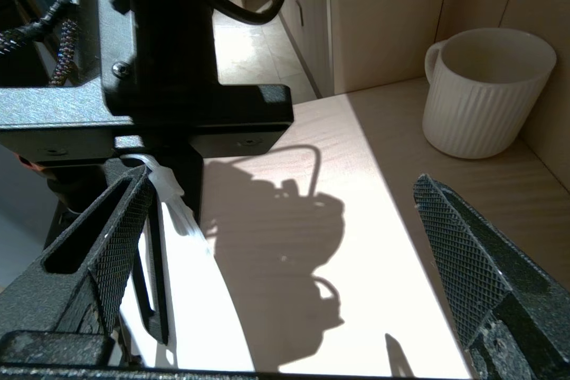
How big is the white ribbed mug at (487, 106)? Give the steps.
Physical size: about 12.6 cm
Endpoints: (486, 157), (491, 28)
Size in pixels = sqrt((491 - 486)^2 + (157 - 28)^2) = 129 px
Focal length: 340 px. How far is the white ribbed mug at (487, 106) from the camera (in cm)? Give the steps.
Depth = focal length * physical size / size in pixels = 340 * 12.6 / 129 = 33.2 cm
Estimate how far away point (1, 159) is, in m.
0.937
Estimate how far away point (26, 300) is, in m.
0.069
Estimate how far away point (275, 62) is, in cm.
200.9
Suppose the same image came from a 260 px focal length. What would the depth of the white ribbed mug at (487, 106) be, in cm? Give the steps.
Depth = focal length * physical size / size in pixels = 260 * 12.6 / 129 = 25.4 cm
